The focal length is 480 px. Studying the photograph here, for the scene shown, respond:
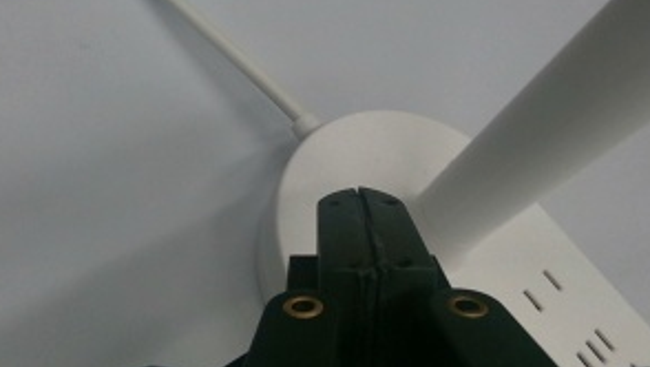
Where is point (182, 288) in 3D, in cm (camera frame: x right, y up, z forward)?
(-4.5, -3.3, 15.0)

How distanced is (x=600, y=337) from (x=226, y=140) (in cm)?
14.6

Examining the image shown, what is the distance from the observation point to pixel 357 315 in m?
0.077

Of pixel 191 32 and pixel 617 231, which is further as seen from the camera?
pixel 617 231

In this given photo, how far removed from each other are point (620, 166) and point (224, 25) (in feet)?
0.703

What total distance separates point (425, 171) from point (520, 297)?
51 mm

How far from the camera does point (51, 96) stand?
0.170m

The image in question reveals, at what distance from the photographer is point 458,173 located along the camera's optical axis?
12.4cm

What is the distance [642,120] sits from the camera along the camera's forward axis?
9.3 cm

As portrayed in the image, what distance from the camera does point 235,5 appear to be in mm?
225

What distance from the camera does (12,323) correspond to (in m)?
0.130

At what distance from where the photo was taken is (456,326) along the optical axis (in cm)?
6.7

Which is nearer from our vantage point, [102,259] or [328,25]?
[102,259]

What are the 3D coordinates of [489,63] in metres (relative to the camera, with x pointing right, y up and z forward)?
(0.089, 0.066, 0.266)

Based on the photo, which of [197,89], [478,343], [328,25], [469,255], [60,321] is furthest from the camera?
[328,25]

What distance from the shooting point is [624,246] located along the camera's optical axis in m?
0.227

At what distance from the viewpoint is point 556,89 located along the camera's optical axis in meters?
0.096

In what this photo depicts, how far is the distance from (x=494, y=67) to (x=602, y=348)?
0.161 metres

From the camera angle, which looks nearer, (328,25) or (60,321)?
(60,321)

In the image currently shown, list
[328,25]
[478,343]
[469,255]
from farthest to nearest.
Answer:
[328,25], [469,255], [478,343]

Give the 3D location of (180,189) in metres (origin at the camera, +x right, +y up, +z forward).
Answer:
(-0.051, -0.002, 0.167)

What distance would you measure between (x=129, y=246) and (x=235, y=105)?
0.238ft

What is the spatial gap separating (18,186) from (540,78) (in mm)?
152
